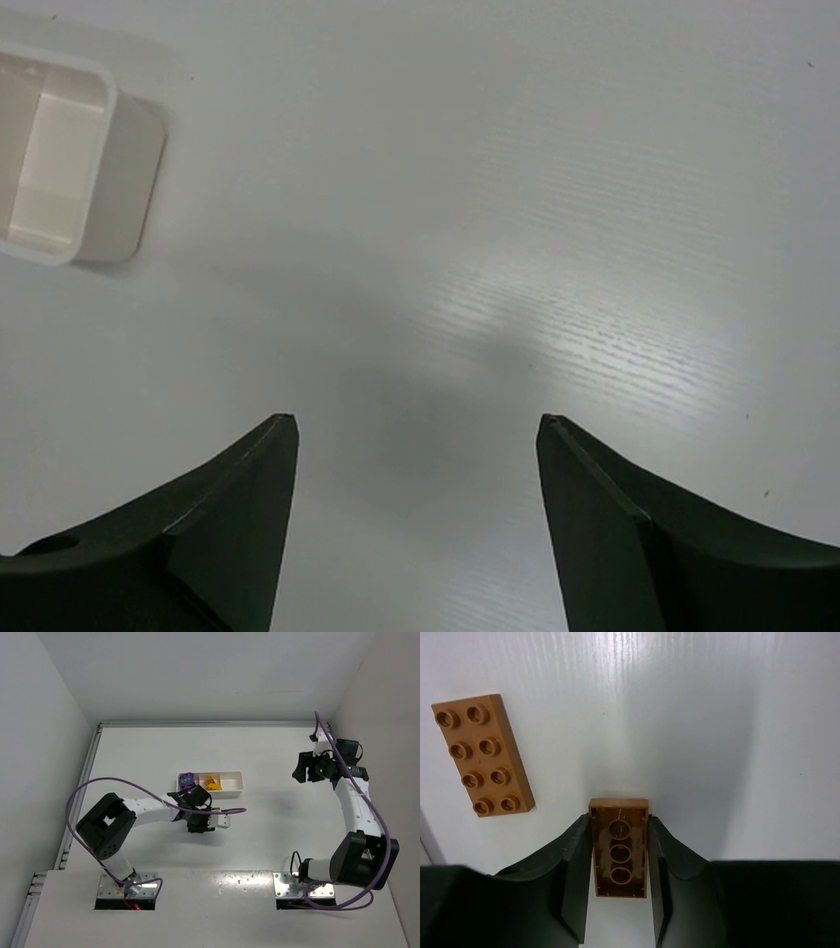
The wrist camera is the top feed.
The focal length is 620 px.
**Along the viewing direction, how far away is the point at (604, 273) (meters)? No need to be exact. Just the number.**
0.31

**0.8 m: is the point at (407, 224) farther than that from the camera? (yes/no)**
No

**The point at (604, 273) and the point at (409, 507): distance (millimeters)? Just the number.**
160

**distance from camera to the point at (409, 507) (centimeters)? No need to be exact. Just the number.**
32

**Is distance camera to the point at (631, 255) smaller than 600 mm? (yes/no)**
Yes

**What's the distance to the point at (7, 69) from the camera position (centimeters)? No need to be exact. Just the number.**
33

